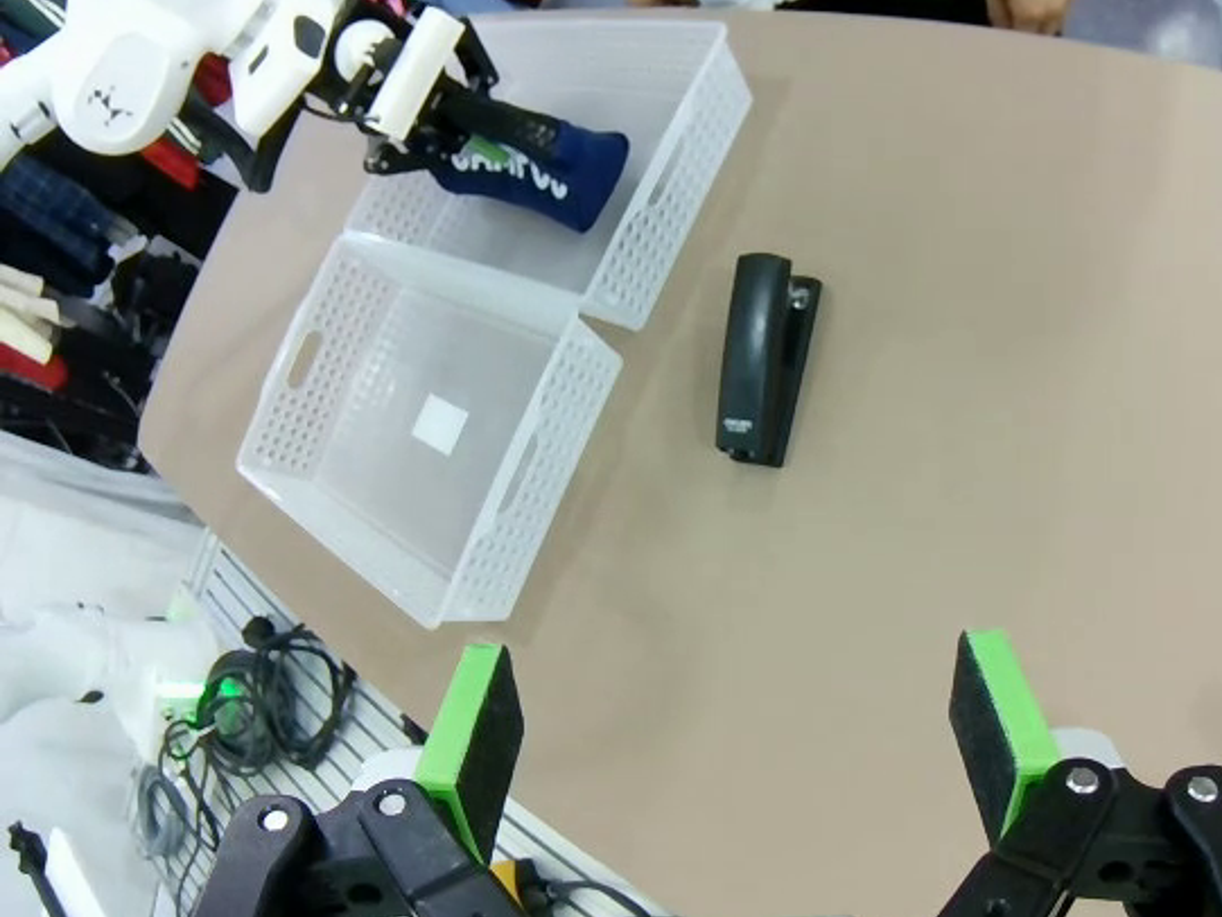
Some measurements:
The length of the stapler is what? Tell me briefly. Maybe 12 cm.
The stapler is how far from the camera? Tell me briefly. About 45 cm from the camera.
